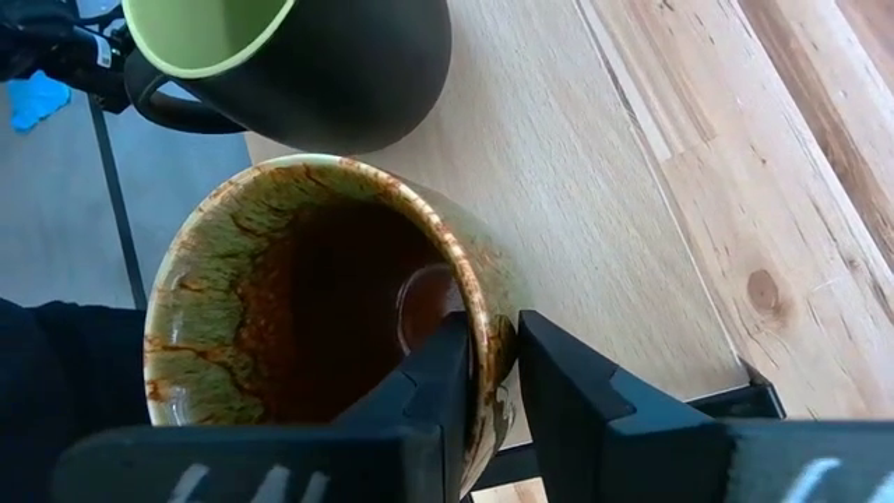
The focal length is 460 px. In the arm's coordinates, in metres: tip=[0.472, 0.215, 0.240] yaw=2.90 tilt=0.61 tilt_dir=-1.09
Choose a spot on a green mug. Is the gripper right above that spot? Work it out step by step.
Green mug: pixel (321, 56)
Where the gripper would land: (569, 314)
Error right in the picture ≈ -0.057 m
Error up in the picture ≈ 0.082 m
Picture right, in the arm's axes = (cos(yaw), sin(yaw)) = (cos(2.90), sin(2.90)) = (-0.971, 0.239)
Picture up, in the arm's axes = (-sin(yaw), cos(yaw)) = (-0.239, -0.971)
Move = error right × picture right + error up × picture up = -0.057 × (-0.971, 0.239) + 0.082 × (-0.239, -0.971) = (0.036, -0.093) m
Target = tip + move = (0.472, 0.215) + (0.036, -0.093) = (0.508, 0.122) m
Distance to move = √(0.036² + (-0.093)²) = 0.100 m
Lined up (within 0.02 m)? 0.100 ≥ 0.02, so no
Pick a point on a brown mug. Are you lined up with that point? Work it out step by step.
Brown mug: pixel (309, 322)
Where the gripper would land: (569, 314)
Error right in the picture ≈ -0.072 m
Error up in the picture ≈ -0.001 m
Picture right, in the arm's axes = (cos(yaw), sin(yaw)) = (cos(2.90), sin(2.90)) = (-0.971, 0.239)
Picture up, in the arm's axes = (-sin(yaw), cos(yaw)) = (-0.239, -0.971)
Move = error right × picture right + error up × picture up = -0.072 × (-0.971, 0.239) + (-0.001) × (-0.239, -0.971) = (0.070, -0.016) m
Target = tip + move = (0.472, 0.215) + (0.070, -0.016) = (0.542, 0.199) m
Distance to move = √(0.070² + (-0.016)²) = 0.072 m
Lined up (within 0.02 m)? 0.072 ≥ 0.02, so no
